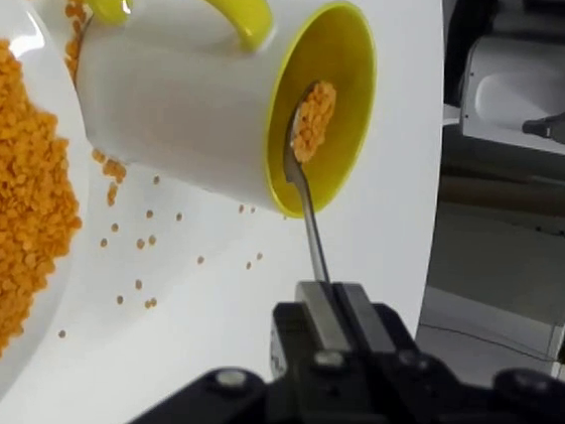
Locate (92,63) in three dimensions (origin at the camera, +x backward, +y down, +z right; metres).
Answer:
(-0.269, -0.059, -0.076)

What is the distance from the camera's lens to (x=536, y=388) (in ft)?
0.404

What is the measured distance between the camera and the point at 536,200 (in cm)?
261.6

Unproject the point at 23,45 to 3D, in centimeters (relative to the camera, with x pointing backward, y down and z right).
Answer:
(-23.5, -5.8, -9.1)

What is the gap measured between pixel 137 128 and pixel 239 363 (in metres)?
0.234

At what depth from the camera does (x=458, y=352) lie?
7.592ft

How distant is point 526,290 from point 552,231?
0.401 meters

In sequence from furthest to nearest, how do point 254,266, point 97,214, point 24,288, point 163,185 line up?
point 254,266 → point 163,185 → point 97,214 → point 24,288

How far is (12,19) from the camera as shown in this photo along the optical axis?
0.227 m

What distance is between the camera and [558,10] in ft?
6.014

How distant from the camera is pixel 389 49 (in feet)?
1.780

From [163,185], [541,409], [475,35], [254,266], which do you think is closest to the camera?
[541,409]

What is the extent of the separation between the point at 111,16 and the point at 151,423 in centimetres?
19.4

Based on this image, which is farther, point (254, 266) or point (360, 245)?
point (360, 245)

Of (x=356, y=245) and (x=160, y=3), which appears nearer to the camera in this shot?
(x=160, y=3)

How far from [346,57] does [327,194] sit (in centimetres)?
5.6

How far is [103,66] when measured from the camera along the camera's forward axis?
0.874 ft

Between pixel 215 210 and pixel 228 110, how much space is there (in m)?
0.157

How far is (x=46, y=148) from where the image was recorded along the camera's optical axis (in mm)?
252

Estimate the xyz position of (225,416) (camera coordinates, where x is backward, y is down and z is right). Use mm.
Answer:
(-107, 32, -9)

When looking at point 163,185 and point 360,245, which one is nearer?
point 163,185

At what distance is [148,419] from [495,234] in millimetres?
2558

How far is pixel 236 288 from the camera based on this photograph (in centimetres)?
43.1
